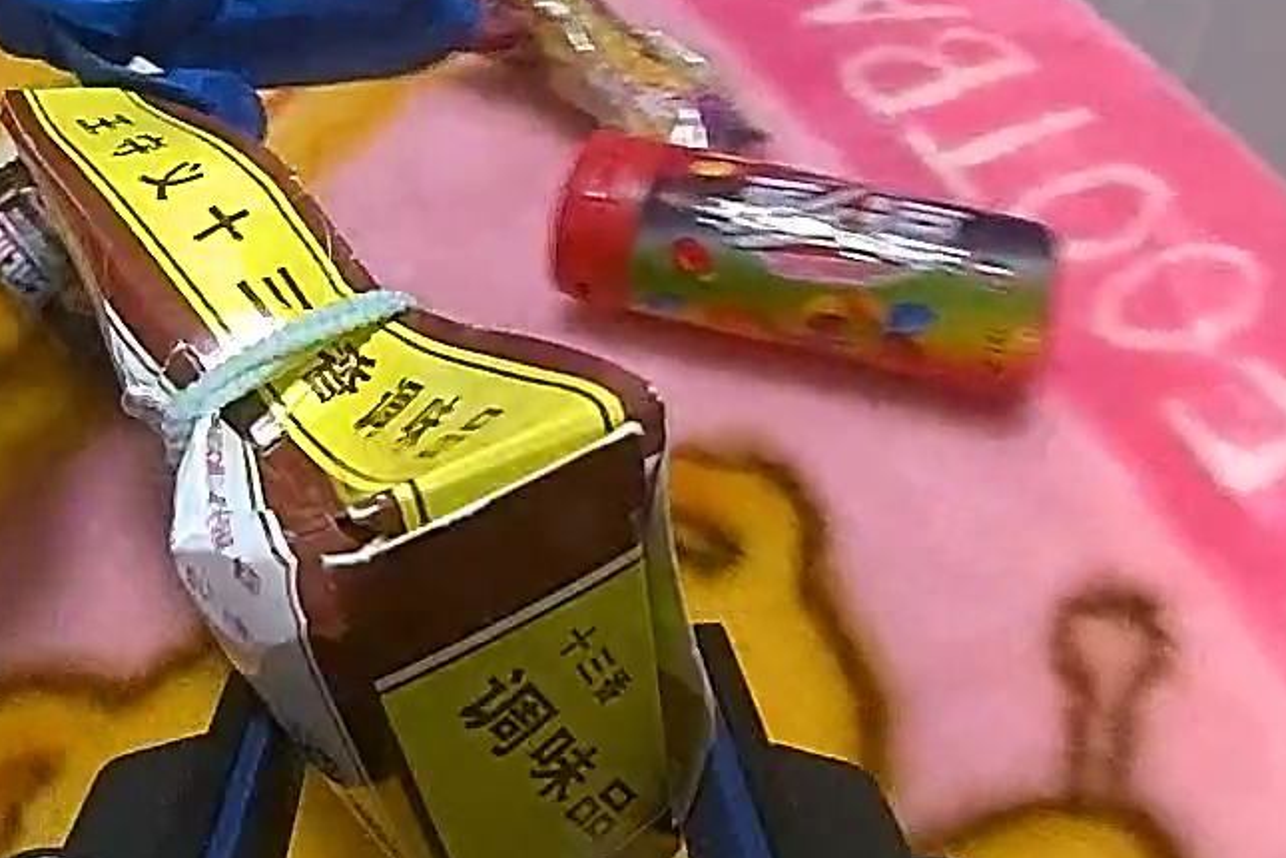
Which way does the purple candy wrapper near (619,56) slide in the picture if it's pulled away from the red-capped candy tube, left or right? left
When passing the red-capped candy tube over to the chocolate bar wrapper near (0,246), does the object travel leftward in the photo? yes
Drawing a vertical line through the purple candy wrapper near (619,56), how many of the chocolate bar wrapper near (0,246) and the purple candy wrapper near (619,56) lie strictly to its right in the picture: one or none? none
